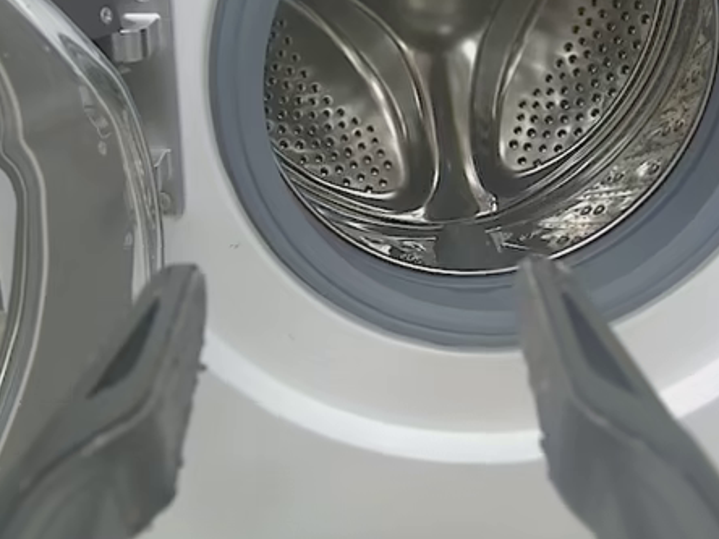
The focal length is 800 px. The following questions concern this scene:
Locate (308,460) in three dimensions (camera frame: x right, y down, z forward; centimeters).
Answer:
(-3.5, 13.1, 55.4)

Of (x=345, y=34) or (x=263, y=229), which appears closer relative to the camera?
(x=263, y=229)

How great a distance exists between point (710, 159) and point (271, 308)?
11.62 inches

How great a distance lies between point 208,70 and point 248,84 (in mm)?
24

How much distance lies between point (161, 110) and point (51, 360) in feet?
0.55

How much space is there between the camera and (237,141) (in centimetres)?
46.5

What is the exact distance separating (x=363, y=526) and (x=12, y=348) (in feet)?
1.06

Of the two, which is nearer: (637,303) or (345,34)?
(637,303)

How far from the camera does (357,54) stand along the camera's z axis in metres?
0.82

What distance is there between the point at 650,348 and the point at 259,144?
0.955ft

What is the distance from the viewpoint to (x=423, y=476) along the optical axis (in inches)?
22.16

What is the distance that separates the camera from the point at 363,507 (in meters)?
0.58

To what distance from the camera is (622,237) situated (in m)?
0.54

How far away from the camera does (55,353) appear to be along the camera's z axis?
0.35m

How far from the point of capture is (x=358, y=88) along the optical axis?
83.3cm

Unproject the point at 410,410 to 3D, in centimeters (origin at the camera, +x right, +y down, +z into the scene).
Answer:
(3.5, 9.7, 55.5)

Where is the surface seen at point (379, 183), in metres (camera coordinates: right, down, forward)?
(0.022, -0.095, 0.875)

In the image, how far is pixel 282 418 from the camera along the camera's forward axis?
1.758 feet

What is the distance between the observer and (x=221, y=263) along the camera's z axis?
19.78 inches

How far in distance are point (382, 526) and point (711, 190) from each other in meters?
0.33
